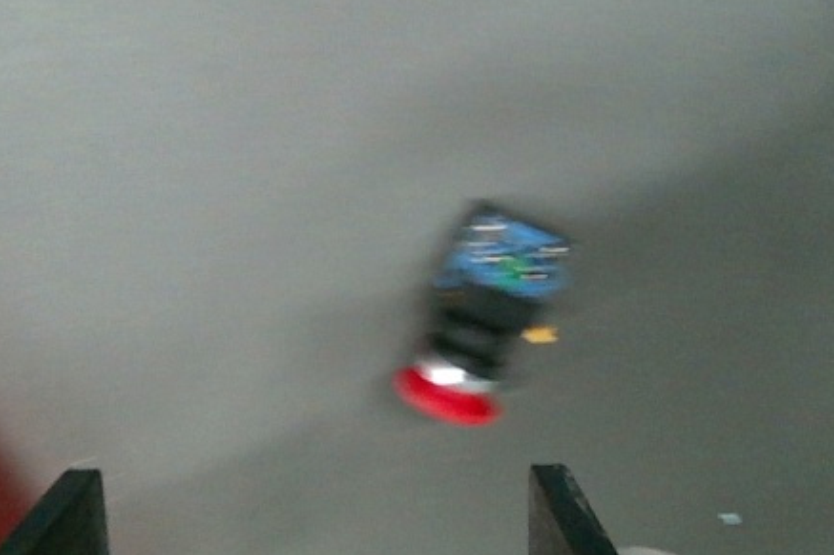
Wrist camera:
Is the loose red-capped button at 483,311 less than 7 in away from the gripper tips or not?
yes
